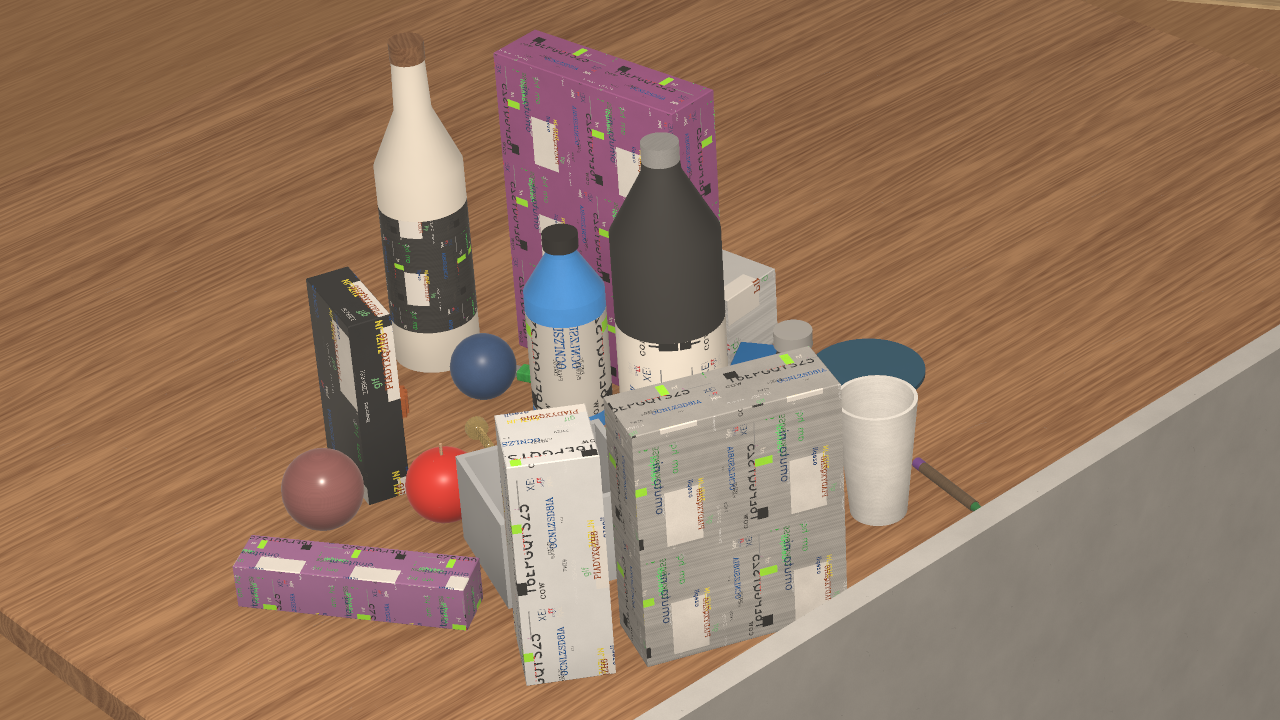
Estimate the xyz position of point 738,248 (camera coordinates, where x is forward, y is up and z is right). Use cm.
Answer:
(303.4, 10.1, 9.0)

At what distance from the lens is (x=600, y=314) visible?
274.5 cm

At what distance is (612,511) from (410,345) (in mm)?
433

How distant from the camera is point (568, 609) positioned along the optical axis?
2468mm

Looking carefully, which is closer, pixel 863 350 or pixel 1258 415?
pixel 1258 415

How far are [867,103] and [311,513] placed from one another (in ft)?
2.825

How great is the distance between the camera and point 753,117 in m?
3.247

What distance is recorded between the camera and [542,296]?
2.727 metres

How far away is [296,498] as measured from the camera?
8.699 feet

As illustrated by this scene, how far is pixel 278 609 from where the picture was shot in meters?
2.597

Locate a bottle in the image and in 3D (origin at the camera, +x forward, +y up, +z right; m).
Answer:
[567, 327], at (2.731, 0.027, -0.059)

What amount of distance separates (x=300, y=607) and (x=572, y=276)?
35.9cm

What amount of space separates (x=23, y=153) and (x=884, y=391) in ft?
7.729

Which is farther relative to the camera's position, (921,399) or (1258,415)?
(921,399)

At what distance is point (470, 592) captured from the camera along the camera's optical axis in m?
2.561

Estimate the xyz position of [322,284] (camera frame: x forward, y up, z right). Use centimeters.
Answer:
(268.2, 6.1, -25.6)

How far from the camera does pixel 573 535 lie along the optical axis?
2434 millimetres

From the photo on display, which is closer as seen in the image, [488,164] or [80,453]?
[80,453]
